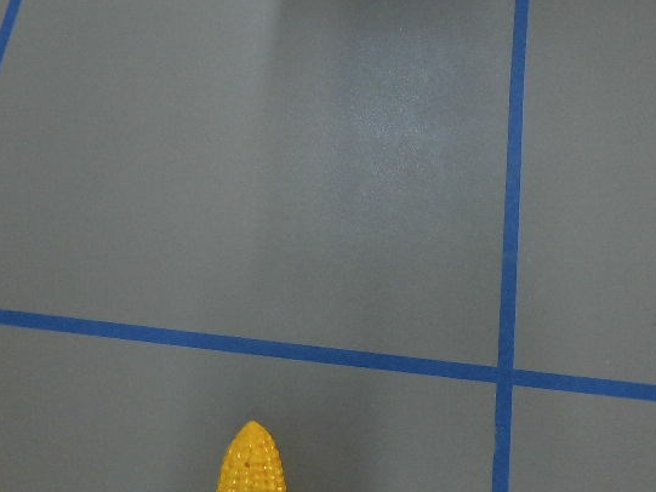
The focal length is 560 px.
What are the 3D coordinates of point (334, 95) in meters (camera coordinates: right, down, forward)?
(0.004, -0.111, 0.408)

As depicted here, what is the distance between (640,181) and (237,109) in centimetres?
29.0

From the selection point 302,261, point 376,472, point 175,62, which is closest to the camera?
point 376,472

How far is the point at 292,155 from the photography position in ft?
1.310

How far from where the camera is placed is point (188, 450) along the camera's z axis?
358 millimetres

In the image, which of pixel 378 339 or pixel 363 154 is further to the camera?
pixel 363 154

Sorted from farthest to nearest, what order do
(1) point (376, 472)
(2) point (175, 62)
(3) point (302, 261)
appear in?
(2) point (175, 62)
(3) point (302, 261)
(1) point (376, 472)

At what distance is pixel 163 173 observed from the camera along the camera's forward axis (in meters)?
0.402

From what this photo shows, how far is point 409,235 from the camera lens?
1.250ft

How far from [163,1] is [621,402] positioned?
436mm

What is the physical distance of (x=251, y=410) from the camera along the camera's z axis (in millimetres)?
362

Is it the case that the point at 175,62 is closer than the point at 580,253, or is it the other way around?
the point at 580,253

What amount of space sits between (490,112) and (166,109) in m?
0.237

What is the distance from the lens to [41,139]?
1.357ft

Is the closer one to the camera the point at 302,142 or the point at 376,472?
the point at 376,472

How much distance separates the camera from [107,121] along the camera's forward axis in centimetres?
41.4

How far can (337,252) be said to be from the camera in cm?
38.1

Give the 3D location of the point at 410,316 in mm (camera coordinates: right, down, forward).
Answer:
(54, 47, 369)

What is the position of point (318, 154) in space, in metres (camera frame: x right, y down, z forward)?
(-0.007, -0.066, 0.398)

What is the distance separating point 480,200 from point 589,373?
0.131 meters

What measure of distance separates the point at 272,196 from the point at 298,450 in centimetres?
16.8

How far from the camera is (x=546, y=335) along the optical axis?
1.183ft

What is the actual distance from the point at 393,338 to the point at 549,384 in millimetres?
102
